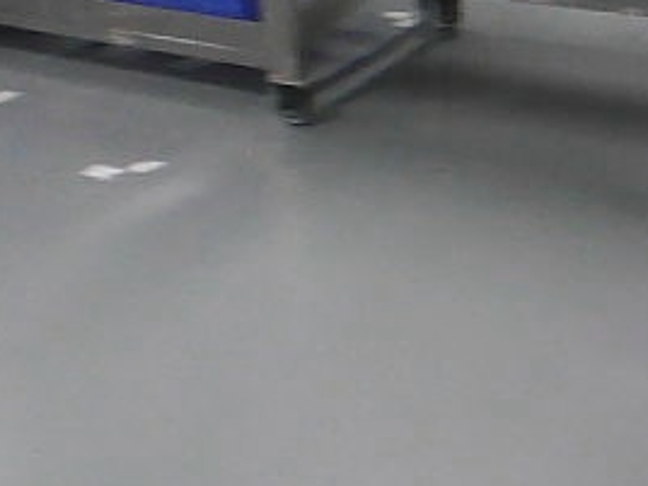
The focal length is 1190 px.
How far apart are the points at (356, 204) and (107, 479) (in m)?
0.827
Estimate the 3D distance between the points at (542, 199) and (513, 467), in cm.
78.0
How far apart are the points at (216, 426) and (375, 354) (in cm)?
27.5
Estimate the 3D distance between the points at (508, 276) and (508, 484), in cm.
52.8
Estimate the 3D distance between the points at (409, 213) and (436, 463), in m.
0.705
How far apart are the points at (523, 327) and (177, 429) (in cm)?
53.7
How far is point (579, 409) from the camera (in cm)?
161.5
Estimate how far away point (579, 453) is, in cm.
152.3
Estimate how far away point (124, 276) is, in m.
1.932
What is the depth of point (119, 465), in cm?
152.1
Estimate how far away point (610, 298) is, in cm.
191.6
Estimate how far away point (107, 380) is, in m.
1.695
